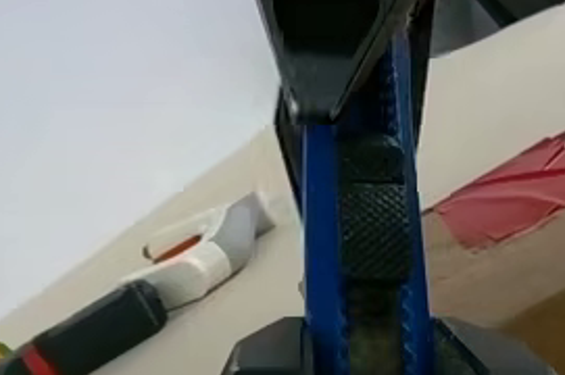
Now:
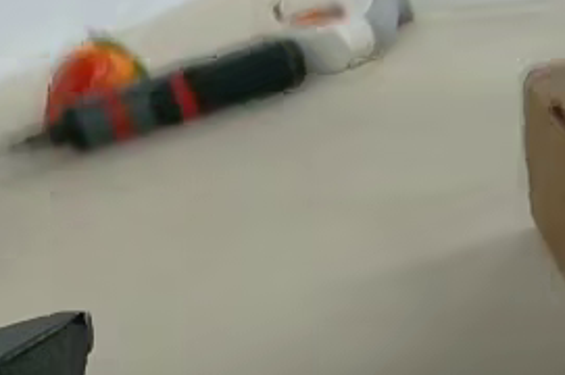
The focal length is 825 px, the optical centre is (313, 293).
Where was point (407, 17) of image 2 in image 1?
[265, 227]
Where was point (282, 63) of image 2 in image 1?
[137, 308]
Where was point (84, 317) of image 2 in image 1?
on the gripper
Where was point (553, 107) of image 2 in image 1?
hidden
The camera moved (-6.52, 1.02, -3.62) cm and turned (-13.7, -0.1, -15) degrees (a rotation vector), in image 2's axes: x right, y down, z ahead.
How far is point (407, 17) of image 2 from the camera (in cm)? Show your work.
In image 1: (265, 227)
Lens distortion: small
Without the rotation = (265, 227) rotated by (13.7, 0.1, 15) degrees = (310, 12)
Parallax in x = 310 - 407 = -97 px
Pixels from centre = 310 - 313 = -3 px
Depth = (focal length · move right - pixels from centre · move ahead) / parallax = (825 · (-6.52) - (-3) · (-3.62)) / (-97) = (-5379 - 10.86) / (-97) = -5389.86 / (-97) = 55.6 cm
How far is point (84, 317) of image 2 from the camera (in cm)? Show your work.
In image 1: it moves with the camera, so can't triangulate
Depth ≈ 10.6 cm
